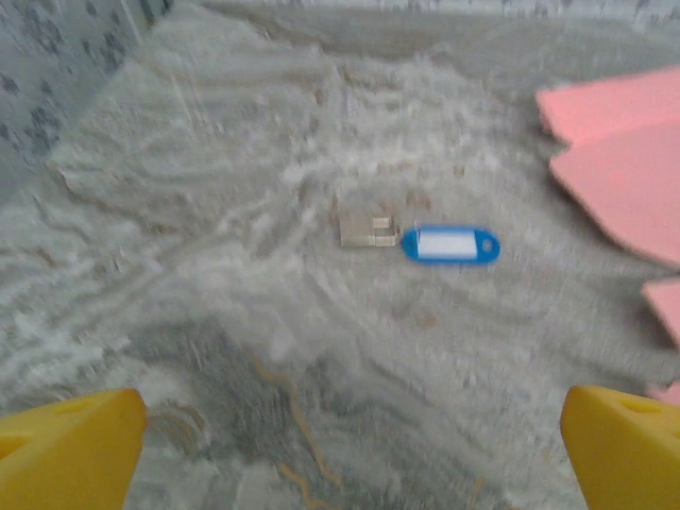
Operator: Say how far the tool tip is from the blue key tag near (x=426, y=243). Measure in centimetres. Leave out the unit.
Robot: 13
Operator: How far are the fingers' ends from the pink card near (x=587, y=112) in centimetres? Leave out the unit.
Robot: 25
